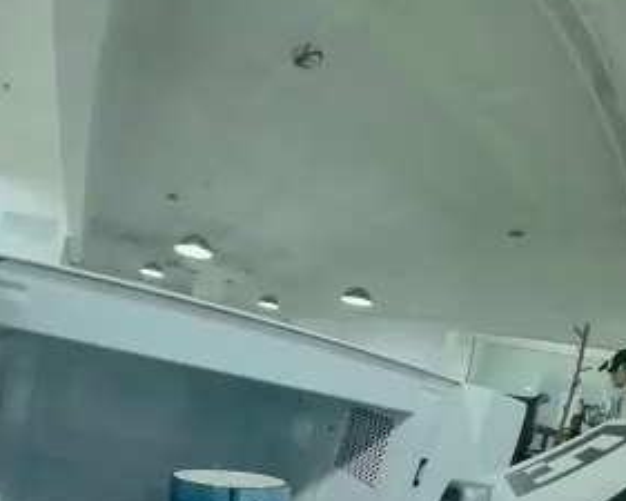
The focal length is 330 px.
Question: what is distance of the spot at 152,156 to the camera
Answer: 11.9 feet.

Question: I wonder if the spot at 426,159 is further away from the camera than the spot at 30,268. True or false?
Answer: True.

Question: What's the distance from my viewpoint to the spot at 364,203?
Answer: 14.8 feet.

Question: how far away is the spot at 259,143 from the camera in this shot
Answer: 11.8 feet.

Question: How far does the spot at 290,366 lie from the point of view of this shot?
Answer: 0.6 feet.

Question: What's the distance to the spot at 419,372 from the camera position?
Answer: 0.8 feet.

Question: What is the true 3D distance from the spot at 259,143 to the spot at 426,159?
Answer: 5.4 feet.

